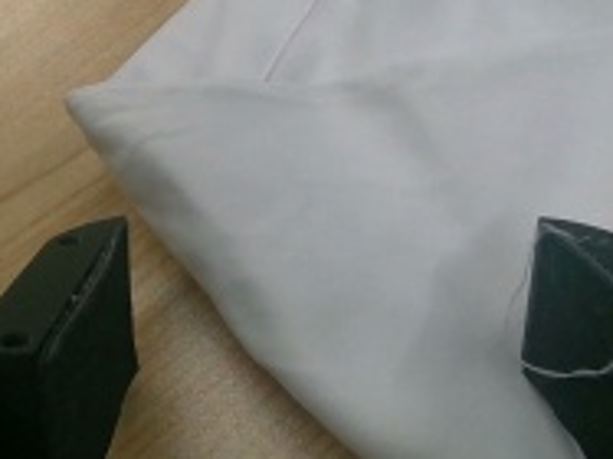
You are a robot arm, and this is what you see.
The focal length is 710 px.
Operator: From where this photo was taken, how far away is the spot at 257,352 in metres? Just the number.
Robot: 0.099
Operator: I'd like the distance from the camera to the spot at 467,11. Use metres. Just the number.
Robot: 0.138
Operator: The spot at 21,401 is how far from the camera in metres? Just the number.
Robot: 0.065
